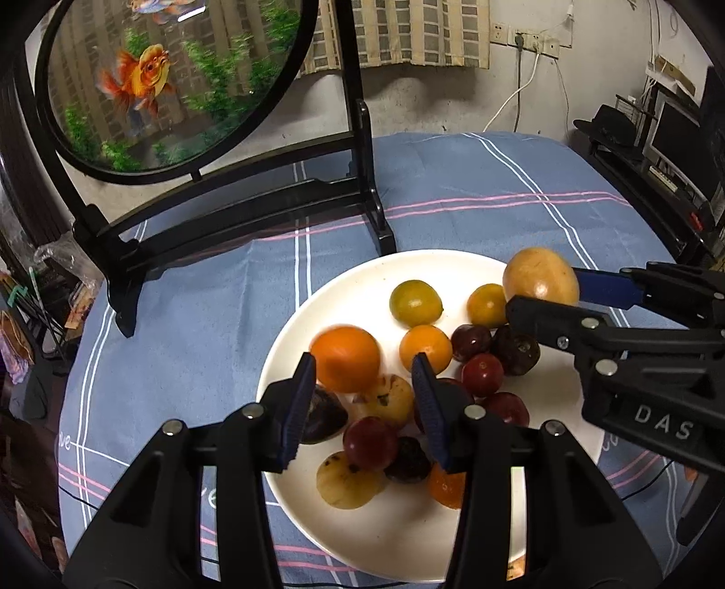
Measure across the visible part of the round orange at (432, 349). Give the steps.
True span ~ 3.7 cm
Edges: (399, 346), (452, 351)
Span in pixels = sqrt((452 - 399)**2 + (351 - 346)**2) = 53 px
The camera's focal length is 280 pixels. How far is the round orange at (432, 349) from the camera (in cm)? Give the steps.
Depth = focal length * true span / span in pixels = 280 * 3.7 / 53 = 19.5 cm
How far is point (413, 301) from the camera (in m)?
0.205
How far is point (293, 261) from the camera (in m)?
0.294
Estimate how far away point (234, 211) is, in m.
0.278
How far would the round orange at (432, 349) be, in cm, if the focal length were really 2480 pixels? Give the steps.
Depth = focal length * true span / span in pixels = 2480 * 3.7 / 53 = 173.1 cm
